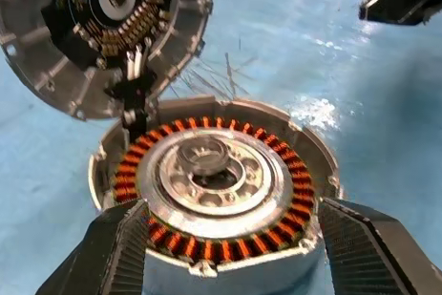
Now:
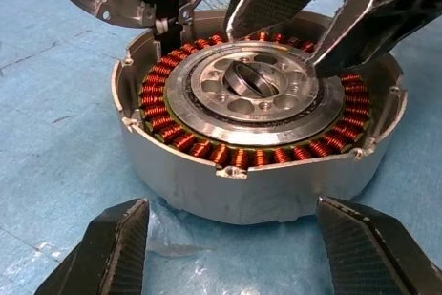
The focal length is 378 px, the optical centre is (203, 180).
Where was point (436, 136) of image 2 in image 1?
hidden
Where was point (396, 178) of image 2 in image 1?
hidden
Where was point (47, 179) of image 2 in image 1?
[27, 251]
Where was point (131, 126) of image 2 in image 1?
hidden
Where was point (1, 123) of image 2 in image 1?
out of view
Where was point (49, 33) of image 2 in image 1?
[24, 95]
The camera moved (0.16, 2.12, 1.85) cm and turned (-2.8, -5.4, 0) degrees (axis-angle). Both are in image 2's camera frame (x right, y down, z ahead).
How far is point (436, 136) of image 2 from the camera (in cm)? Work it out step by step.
Match in image 1: hidden, so can't triangulate
Depth ≈ 14.8 cm
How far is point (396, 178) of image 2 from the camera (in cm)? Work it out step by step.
Match in image 1: hidden, so can't triangulate
Depth ≈ 13.4 cm
